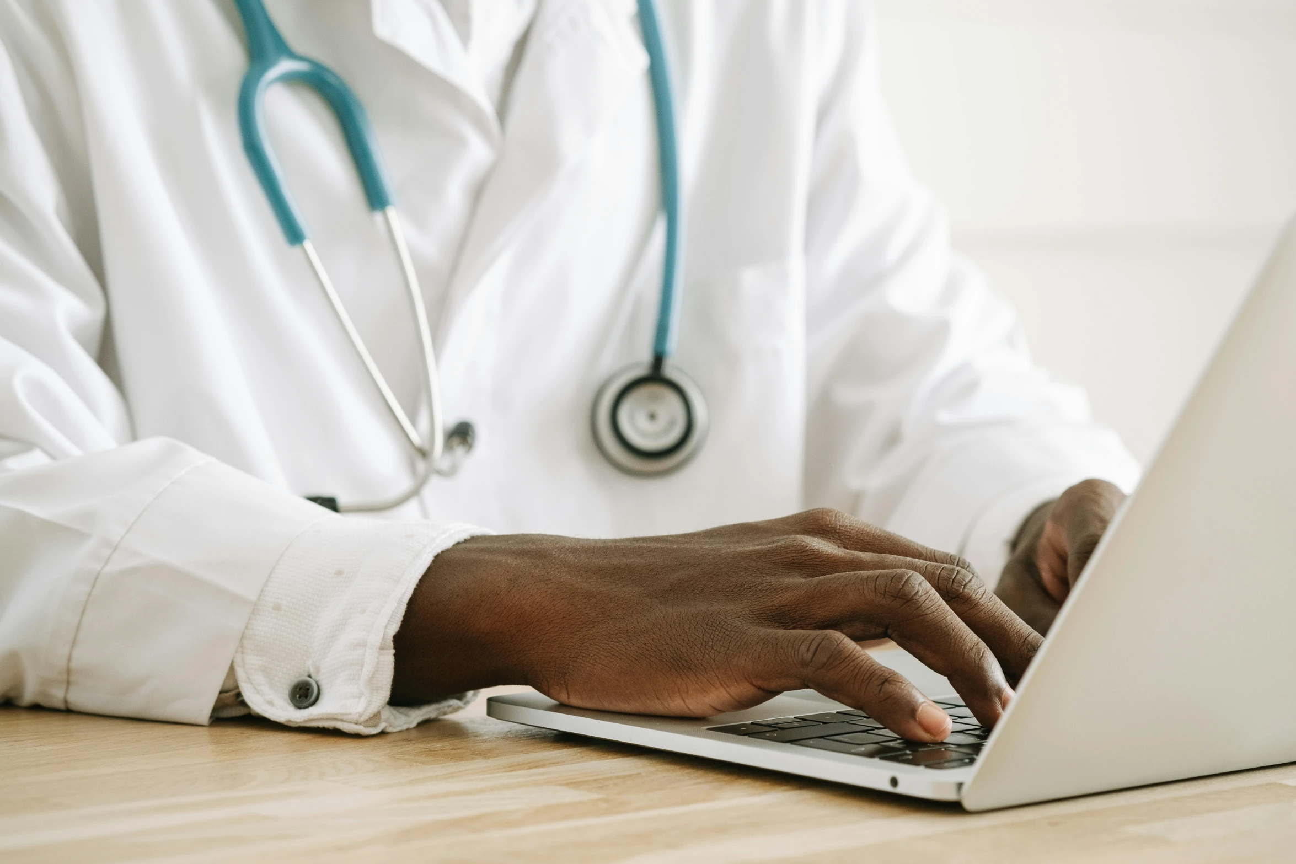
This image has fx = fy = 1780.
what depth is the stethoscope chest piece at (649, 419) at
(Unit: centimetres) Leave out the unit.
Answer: 76.3
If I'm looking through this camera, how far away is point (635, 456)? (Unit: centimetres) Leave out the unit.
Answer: 75.3
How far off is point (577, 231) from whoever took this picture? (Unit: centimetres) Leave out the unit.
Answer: 77.5
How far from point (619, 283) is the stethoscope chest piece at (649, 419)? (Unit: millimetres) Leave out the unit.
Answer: 70
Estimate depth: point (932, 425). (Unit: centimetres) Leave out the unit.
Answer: 79.0
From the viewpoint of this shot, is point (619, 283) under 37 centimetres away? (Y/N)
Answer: N
